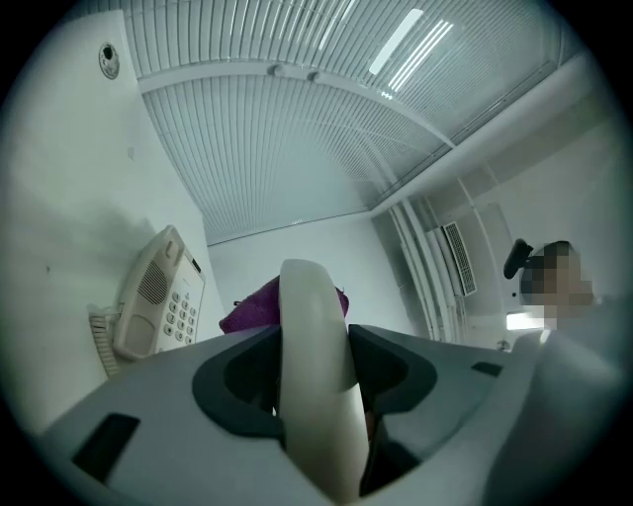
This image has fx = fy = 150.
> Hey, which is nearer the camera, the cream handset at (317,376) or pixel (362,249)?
The cream handset at (317,376)
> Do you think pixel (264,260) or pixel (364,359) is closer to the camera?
Pixel (364,359)
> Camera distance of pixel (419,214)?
About 1.928 meters
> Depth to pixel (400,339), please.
About 0.062 meters
